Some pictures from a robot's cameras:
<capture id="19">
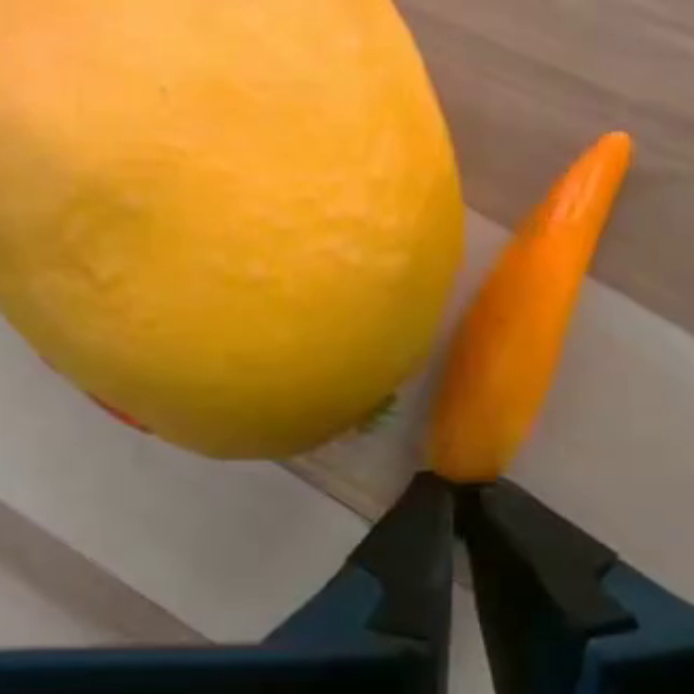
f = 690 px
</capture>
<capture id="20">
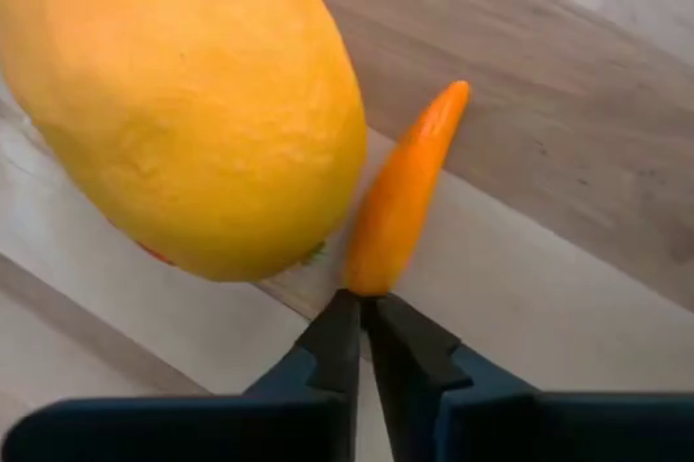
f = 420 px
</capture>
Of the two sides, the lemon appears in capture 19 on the left.
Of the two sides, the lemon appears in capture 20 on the left.
